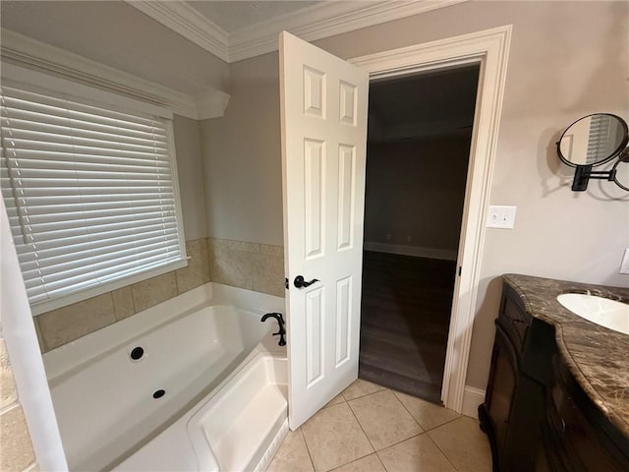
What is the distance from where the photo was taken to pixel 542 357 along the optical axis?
3.28 ft

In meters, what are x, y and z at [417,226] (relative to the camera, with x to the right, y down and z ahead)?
(1.96, -0.18, 5.01)

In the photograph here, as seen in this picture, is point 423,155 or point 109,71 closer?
point 109,71

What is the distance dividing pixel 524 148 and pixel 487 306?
0.84 meters

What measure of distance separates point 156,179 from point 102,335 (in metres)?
1.07

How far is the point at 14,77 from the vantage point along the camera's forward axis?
122 cm

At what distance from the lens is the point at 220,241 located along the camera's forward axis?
89.8 inches

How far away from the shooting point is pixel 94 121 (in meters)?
1.52

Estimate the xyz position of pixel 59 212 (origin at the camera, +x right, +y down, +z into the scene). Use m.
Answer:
(-1.37, -0.12, 1.41)

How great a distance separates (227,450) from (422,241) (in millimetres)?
4574

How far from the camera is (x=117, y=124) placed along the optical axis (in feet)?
5.36

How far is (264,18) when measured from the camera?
1.60m

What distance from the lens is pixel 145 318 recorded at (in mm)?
1857

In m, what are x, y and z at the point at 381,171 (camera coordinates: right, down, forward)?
(1.32, -1.26, 5.16)

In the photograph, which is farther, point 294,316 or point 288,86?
point 294,316

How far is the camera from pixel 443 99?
10.9 feet

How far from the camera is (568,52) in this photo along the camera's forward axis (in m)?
1.14

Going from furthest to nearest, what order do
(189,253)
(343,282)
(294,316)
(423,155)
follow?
(423,155) > (189,253) > (343,282) > (294,316)

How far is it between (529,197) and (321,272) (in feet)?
3.61

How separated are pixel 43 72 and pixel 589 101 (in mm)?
2537

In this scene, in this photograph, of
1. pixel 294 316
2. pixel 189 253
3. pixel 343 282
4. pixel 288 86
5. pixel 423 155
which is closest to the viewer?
pixel 288 86

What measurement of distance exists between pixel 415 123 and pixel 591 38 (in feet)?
11.7

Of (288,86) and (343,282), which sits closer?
(288,86)
